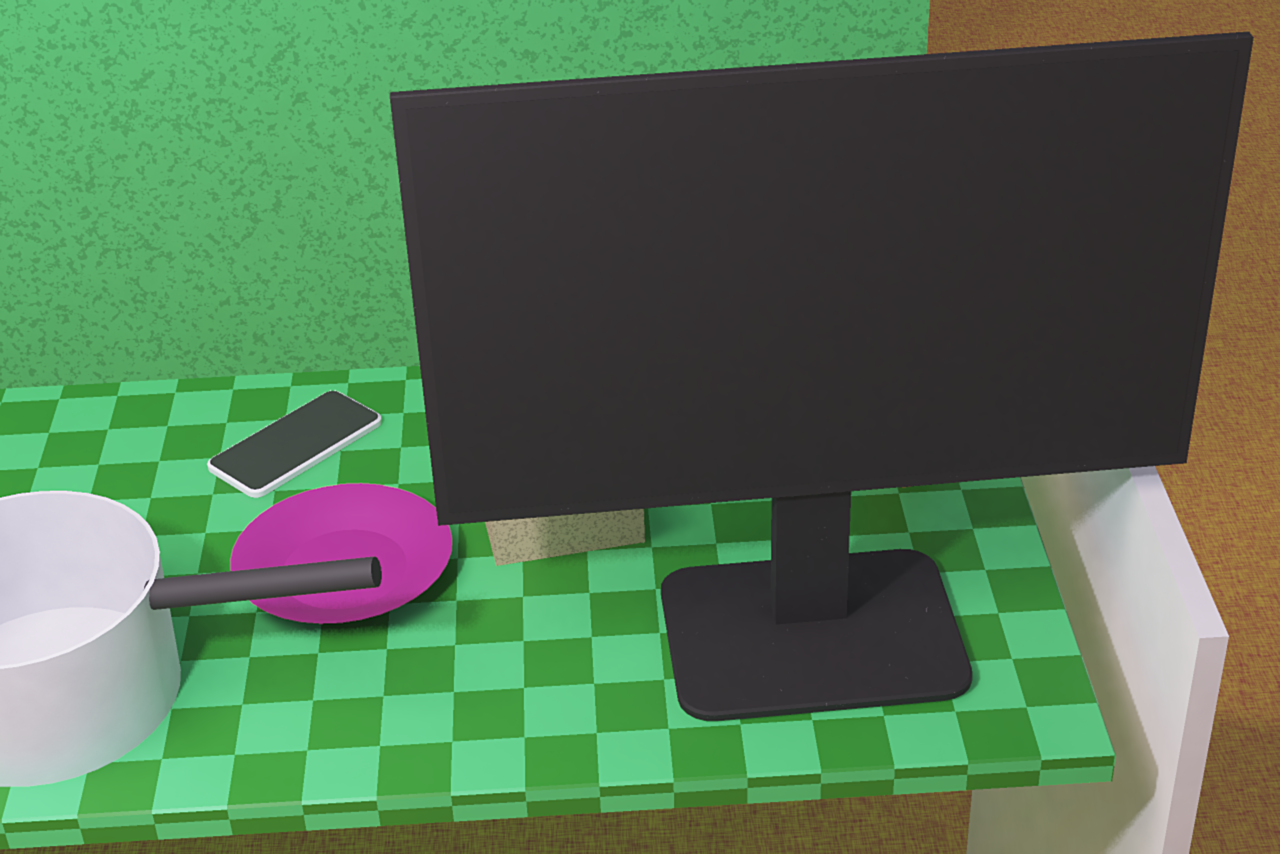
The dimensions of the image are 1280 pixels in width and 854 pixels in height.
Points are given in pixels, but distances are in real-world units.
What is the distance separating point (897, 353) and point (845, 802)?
3.803 feet

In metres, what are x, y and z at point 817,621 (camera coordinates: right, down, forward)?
(0.136, 0.149, 1.553)

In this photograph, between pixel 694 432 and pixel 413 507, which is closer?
pixel 694 432

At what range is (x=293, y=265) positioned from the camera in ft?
7.248

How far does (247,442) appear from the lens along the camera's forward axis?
69.66 inches

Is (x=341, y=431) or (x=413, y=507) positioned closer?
(x=413, y=507)

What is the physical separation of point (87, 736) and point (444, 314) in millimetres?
404

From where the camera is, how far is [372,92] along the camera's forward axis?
2095mm

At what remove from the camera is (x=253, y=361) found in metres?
2.278

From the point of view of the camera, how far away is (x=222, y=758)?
1.467 meters

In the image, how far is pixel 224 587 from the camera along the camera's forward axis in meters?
1.435

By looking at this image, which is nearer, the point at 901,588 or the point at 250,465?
the point at 901,588

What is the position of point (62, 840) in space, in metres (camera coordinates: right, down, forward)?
(-0.409, 0.293, 1.438)

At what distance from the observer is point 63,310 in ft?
7.305

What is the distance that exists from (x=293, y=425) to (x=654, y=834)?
85.5 centimetres

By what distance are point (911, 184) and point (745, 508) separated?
0.433 m

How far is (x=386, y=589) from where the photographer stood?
1.609 metres
